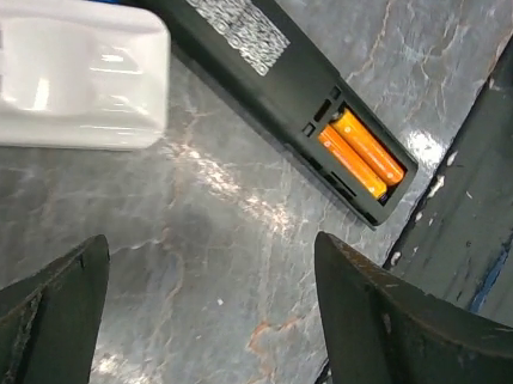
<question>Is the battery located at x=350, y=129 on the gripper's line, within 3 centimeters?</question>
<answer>no</answer>
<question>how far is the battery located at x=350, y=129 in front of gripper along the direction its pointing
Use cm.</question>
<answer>6.5 centimeters</answer>
